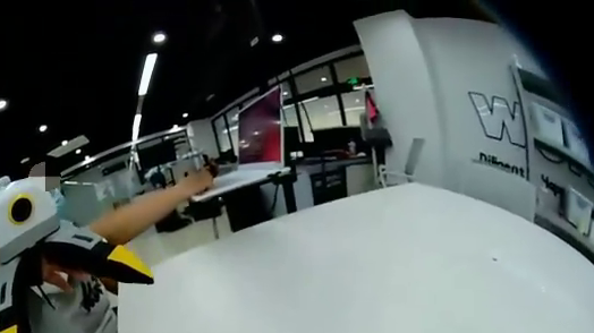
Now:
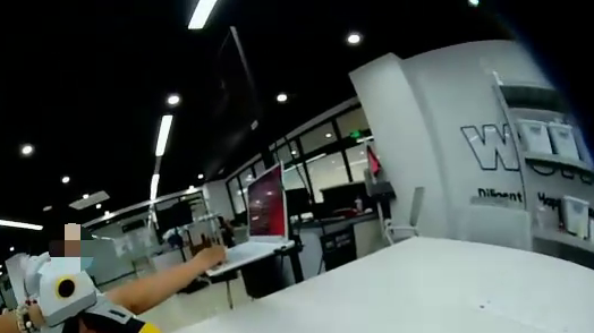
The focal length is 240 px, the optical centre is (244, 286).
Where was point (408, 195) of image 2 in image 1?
[406, 145]
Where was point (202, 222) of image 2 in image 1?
[186, 160]
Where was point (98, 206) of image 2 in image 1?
[77, 152]
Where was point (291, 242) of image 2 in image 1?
[287, 169]
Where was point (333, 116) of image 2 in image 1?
[332, 60]
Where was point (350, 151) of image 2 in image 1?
[346, 96]
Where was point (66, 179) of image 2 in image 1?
[43, 128]
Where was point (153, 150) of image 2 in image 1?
[136, 89]
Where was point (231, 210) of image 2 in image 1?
[216, 148]
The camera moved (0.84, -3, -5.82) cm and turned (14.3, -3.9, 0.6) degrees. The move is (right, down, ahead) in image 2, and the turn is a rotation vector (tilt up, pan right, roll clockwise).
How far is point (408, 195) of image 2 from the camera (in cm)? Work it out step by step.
Same point in image 1: (406, 145)
Lens distortion: too large to triangulate
Depth by eye ~ 161.9 cm
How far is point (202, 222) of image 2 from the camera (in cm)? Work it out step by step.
Same point in image 1: (186, 160)
Lens distortion: too large to triangulate
Depth by eye ~ 377.4 cm
